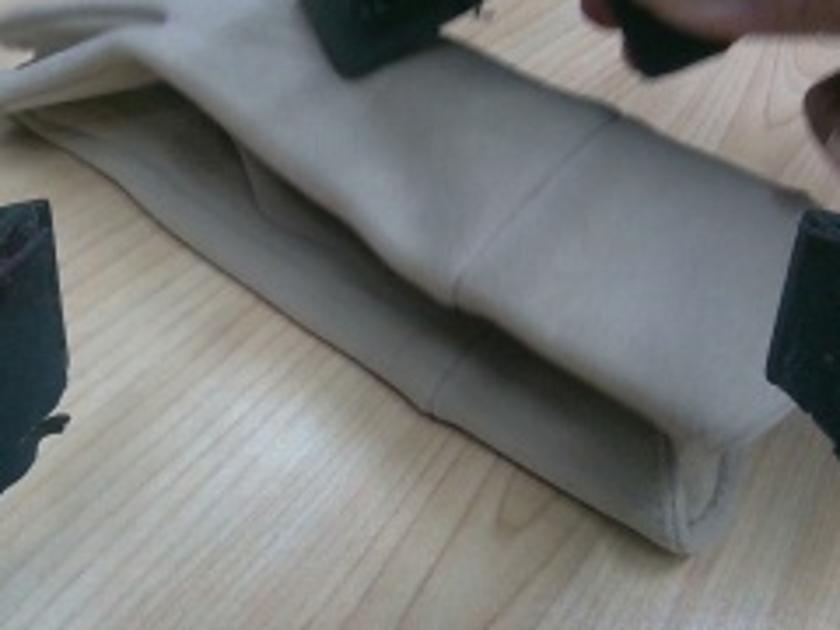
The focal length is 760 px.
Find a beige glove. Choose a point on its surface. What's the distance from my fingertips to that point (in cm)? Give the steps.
Where the fingertips would meet: pixel (411, 261), depth ≈ 11.4 cm
Beige glove: pixel (565, 225), depth ≈ 15.5 cm
Forward = object depth - fingertip depth = 15.5 - 11.4 = 4.1 cm
Right of the fingertips ≈ 3.5 cm
Down from the fingertips ≈ -0.4 cm
Straight-line distance = √(forward² + right² + down²) = √(4.1² + 3.5² + (-0.4)²) = 5.4 cm
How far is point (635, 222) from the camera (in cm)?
15.7
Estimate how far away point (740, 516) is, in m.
0.15
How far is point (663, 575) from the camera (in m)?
0.15
